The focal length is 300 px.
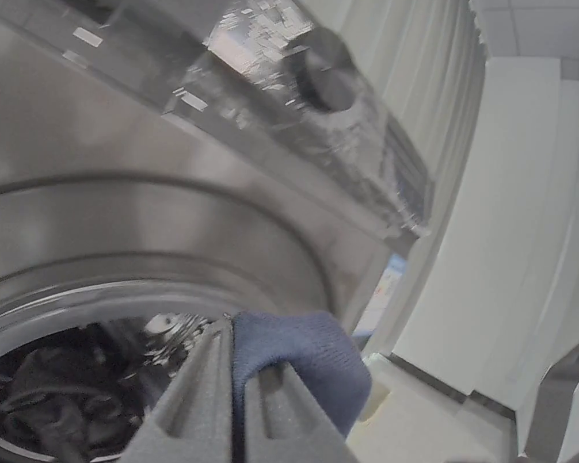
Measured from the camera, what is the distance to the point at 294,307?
27.8 cm

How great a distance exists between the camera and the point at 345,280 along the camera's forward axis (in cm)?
30.9

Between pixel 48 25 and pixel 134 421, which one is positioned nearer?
pixel 48 25

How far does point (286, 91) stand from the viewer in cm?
16.9

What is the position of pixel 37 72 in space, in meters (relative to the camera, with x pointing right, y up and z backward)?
(-0.105, 0.064, -0.085)

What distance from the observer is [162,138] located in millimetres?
136

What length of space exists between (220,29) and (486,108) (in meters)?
3.04

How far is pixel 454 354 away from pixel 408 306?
52.4 centimetres

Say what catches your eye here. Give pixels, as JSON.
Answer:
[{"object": "blue cloth", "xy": [306, 360]}]

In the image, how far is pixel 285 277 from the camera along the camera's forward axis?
0.25 m

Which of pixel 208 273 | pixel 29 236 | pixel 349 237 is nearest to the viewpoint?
pixel 29 236

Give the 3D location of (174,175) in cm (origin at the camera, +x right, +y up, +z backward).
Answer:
(-6.1, 2.9, -15.0)

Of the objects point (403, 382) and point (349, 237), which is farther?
point (403, 382)

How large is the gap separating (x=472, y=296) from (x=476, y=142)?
127.8 centimetres

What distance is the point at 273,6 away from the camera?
0.493ft

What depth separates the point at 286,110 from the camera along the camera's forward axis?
0.18 m

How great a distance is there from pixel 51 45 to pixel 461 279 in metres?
2.71

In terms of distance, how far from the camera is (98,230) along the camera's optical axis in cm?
13.8
